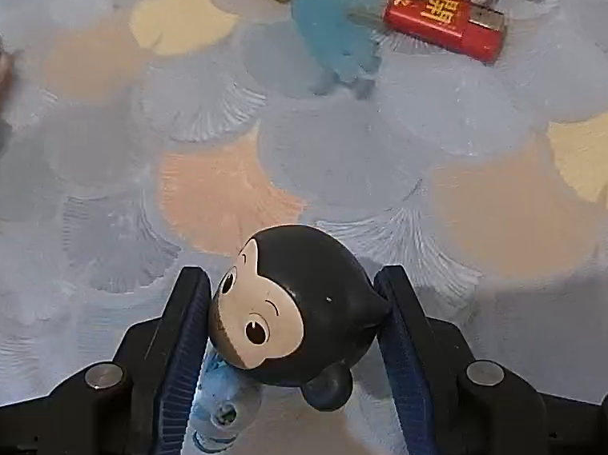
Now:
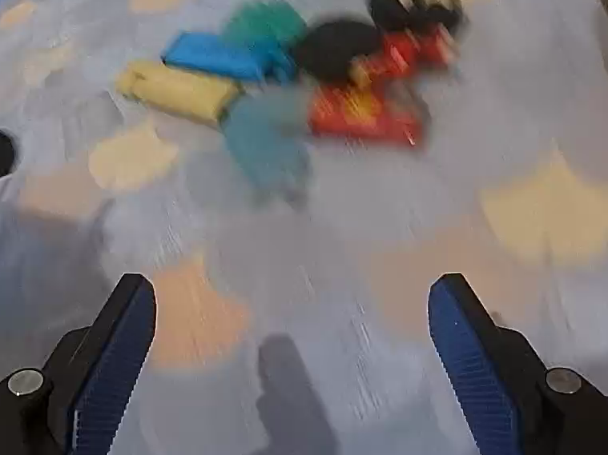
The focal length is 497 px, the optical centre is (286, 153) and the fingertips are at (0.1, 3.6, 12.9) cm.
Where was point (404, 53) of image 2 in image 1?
out of view
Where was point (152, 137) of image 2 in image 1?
[206, 3]
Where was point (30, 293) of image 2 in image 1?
[55, 155]
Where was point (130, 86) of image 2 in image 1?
out of view
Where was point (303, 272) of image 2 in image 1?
[364, 170]
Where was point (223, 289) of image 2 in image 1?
[277, 179]
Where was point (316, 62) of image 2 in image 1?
out of view
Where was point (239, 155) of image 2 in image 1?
[305, 34]
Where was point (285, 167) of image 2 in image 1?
[354, 54]
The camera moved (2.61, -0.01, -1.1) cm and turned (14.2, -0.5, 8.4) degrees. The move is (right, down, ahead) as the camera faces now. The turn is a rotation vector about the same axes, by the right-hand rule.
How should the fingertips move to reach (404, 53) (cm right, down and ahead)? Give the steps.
In image 1: out of view, so can't triangulate
Depth by eye ≈ 20.3 cm
Right of the camera ≈ 5.0 cm
Down from the camera ≈ -4.2 cm
Offset = (right, down, depth) − fingertips = (5.0, -4.2, 20.3) − (0.1, 3.6, 12.9) = (4.9, -7.8, 7.4) cm
Would the fingertips close on that exact spot? no
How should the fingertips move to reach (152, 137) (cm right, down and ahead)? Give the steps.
In image 1: (206, 3)
Lens distortion: small
Without the rotation = (206, 3) rotated by (-14.2, 0.5, -8.4) degrees = (202, 142)
Disparity in x = 202 − 152 = 50 px
Pixels from centre = 202 − 286 = -84 px
Depth = (focal length × move right − pixels from centre × move ahead) ÷ disparity = (497 × 2.61 − (-84) × (-1.1)) ÷ 50 = (1297.17 − 92.4) ÷ 50 = 1204.77 ÷ 50 = 24.1 cm
Right of the camera ≈ -6.7 cm
Down from the camera ≈ -0.8 cm
Offset = (right, down, depth) − fingertips = (-6.7, -0.8, 24.1) − (0.1, 3.6, 12.9) = (-6.8, -4.4, 11.2) cm
Would the fingertips close on that exact spot? no
